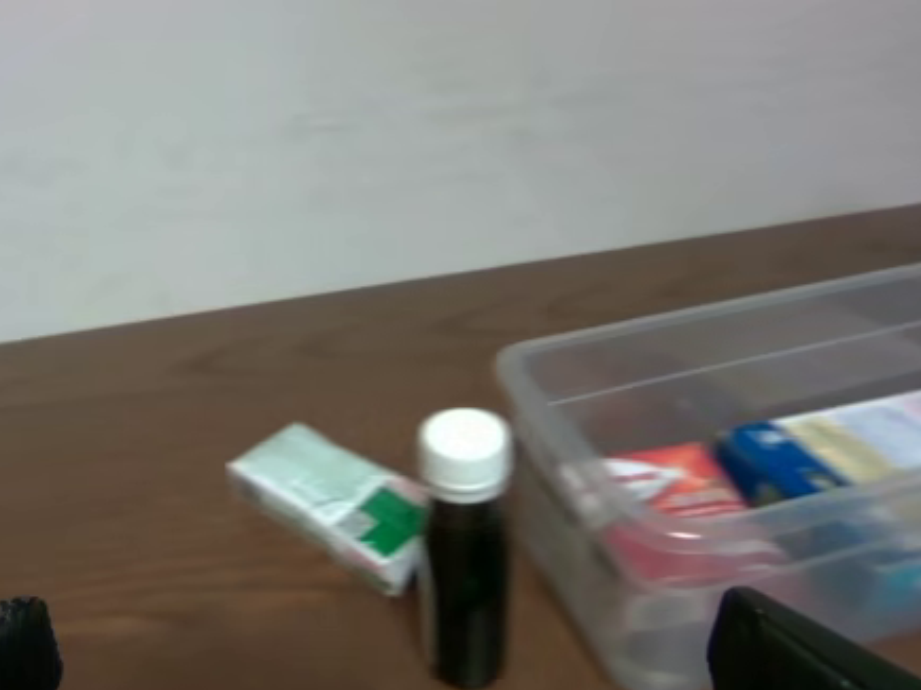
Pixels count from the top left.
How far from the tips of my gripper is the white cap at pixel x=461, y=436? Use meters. 0.142 m away.
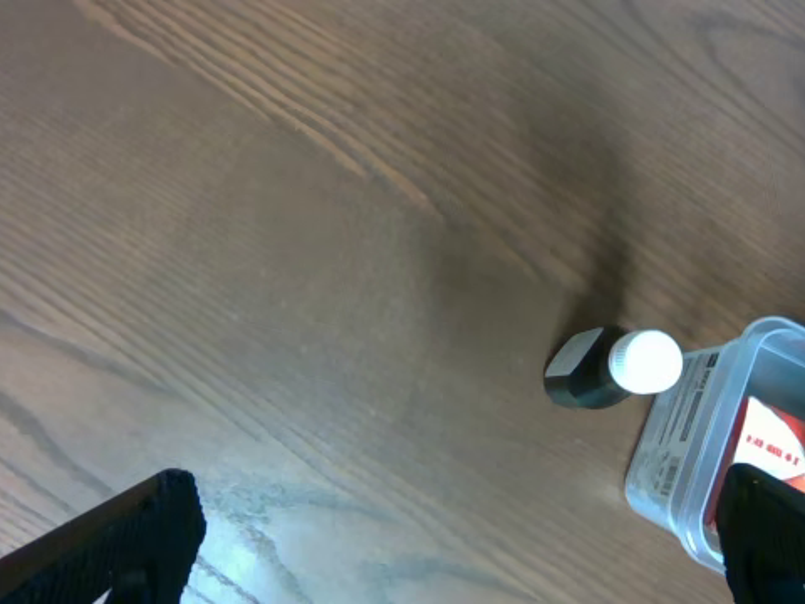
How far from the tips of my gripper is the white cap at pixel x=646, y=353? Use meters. 0.187 m away.
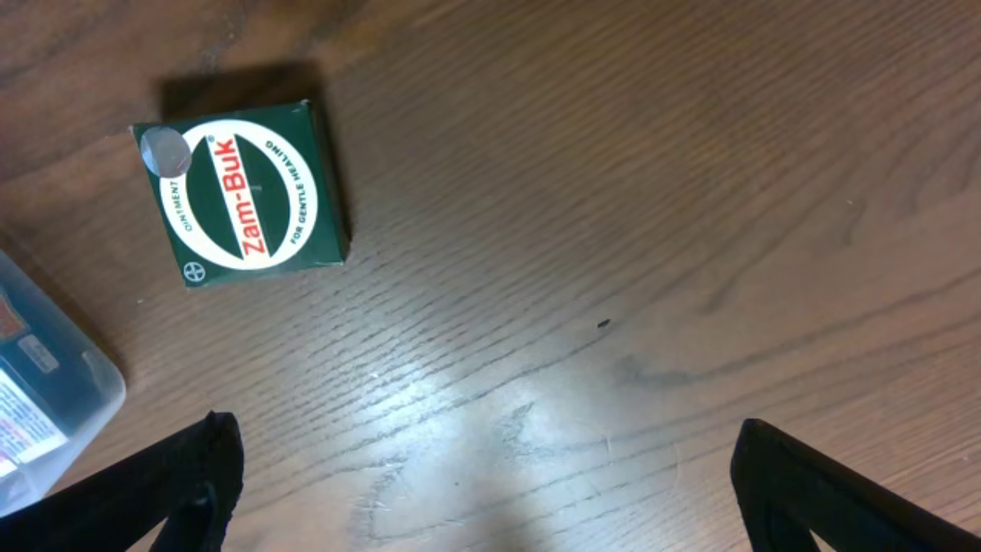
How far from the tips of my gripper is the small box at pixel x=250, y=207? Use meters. 0.137 m away.
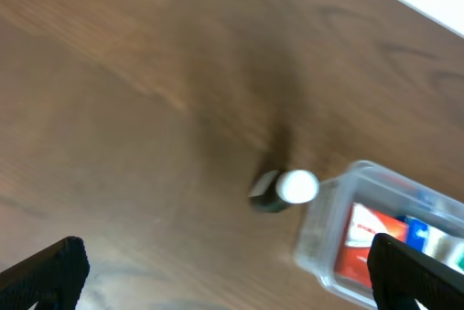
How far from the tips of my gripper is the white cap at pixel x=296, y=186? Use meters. 0.186 m away.
